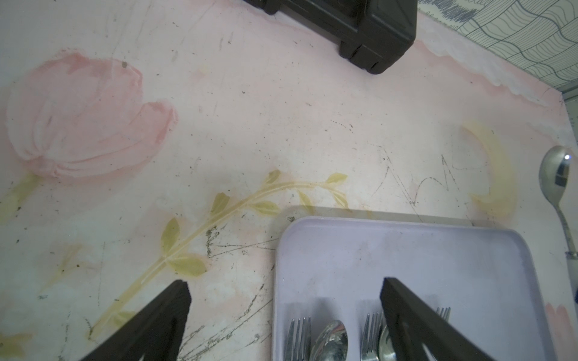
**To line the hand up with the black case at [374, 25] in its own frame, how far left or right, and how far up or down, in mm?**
99 mm to the right, 127 mm up

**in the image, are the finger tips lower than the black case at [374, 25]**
Yes

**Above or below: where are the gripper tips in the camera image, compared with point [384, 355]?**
Above

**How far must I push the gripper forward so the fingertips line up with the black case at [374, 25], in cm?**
About 21.3 cm

